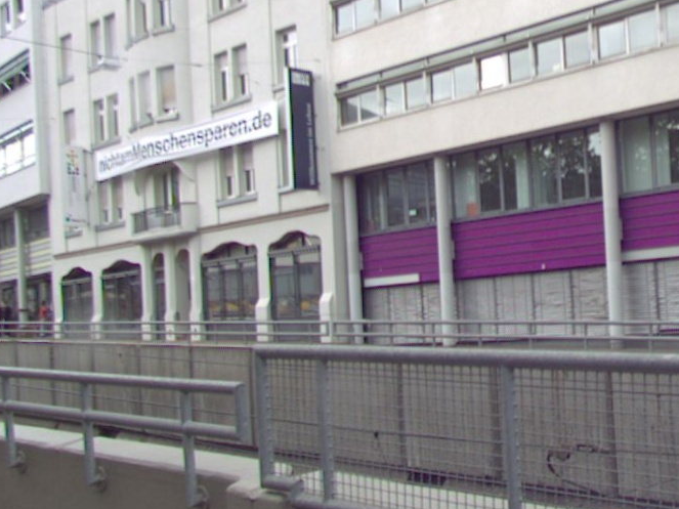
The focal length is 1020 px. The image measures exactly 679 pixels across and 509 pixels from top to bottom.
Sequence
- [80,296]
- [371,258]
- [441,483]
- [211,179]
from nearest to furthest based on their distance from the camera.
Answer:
[441,483], [371,258], [211,179], [80,296]

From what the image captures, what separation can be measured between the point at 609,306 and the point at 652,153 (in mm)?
4179

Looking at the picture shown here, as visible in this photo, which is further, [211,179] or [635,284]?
[211,179]

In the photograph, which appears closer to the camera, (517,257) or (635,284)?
(635,284)

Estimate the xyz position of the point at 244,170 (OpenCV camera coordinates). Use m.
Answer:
(-3.40, -3.03, 39.68)

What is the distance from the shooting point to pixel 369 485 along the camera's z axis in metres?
16.3

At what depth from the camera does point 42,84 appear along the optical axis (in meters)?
51.7

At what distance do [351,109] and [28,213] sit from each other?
25335 millimetres

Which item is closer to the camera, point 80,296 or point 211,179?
point 211,179

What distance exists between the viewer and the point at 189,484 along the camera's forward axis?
20199mm

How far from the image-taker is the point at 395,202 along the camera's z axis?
36.8 metres

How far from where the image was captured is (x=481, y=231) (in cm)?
3098

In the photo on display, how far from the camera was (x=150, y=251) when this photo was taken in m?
44.3

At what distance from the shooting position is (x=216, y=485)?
19659 millimetres

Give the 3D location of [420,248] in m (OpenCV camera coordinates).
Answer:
(2.67, -0.18, 33.04)

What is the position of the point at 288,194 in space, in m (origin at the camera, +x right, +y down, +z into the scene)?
(-1.67, -2.07, 37.23)

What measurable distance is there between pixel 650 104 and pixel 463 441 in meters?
14.0

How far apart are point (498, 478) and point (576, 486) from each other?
1359 millimetres

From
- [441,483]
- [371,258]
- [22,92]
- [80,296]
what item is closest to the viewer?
[441,483]

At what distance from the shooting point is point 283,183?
3753 centimetres

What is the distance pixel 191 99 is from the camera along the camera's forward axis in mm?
41884

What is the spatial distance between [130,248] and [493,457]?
3307 centimetres

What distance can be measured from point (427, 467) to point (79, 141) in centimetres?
3697
